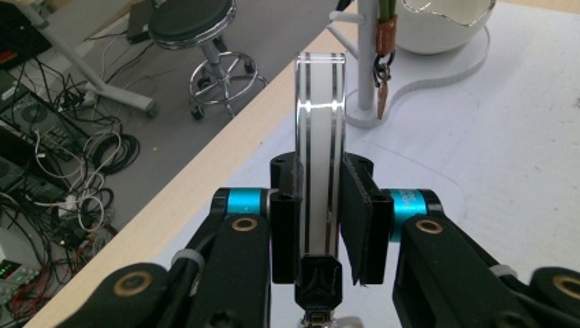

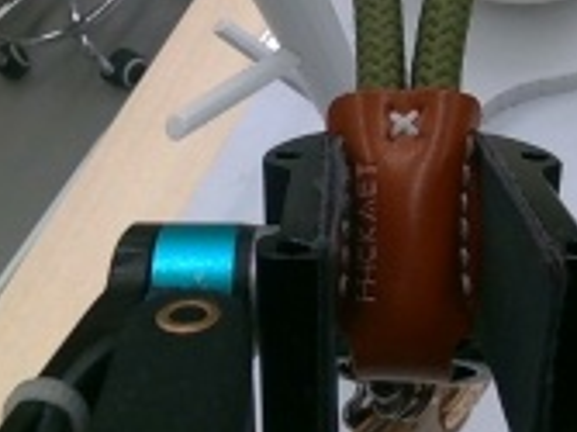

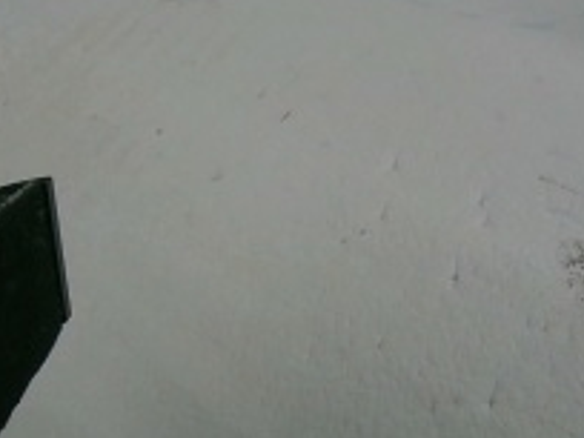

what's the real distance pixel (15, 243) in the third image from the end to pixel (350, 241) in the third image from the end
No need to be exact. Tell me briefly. Somewhere around 149 cm.
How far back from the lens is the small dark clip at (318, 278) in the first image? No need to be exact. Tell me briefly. 9 cm or so.
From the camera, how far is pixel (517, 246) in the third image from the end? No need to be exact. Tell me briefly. It's 26 cm away.
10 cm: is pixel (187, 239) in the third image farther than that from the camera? Yes.
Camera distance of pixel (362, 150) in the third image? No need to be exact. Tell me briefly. I'd estimate 20 cm.
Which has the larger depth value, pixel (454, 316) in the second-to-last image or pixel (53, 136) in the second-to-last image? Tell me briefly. Pixel (53, 136) in the second-to-last image, I'd say.
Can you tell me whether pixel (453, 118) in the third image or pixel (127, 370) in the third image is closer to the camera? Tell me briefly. Pixel (127, 370) in the third image is nearer the lens.
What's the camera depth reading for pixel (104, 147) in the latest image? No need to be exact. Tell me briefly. Estimated at 21 cm.
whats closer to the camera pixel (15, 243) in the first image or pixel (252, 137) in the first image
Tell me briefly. Pixel (252, 137) in the first image is the nearer one.
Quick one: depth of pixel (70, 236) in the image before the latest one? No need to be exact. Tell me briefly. The camera is 42 cm from pixel (70, 236) in the image before the latest one.
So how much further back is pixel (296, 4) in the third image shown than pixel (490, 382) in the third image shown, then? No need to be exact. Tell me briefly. 10 cm, approximately.
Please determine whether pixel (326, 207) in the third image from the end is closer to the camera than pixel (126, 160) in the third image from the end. Yes.
